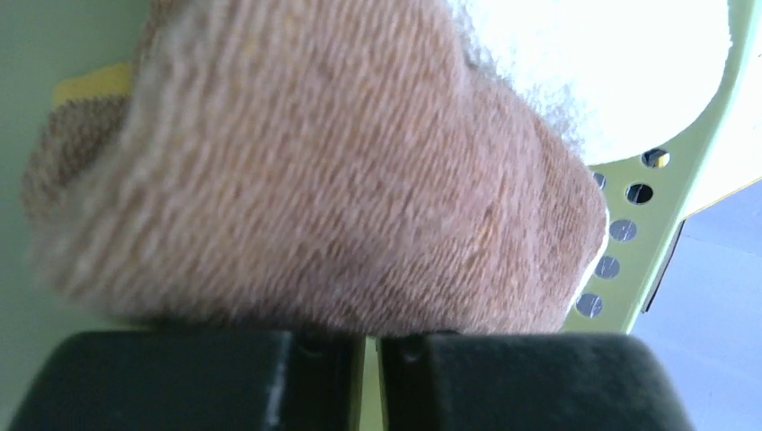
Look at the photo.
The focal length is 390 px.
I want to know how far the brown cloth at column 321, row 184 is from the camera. 2.4 inches
